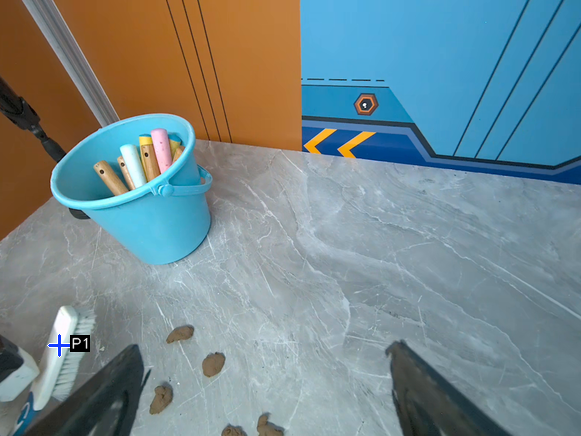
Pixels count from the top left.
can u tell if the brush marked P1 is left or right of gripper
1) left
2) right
1) left
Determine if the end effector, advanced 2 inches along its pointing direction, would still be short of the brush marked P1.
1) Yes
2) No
1) Yes
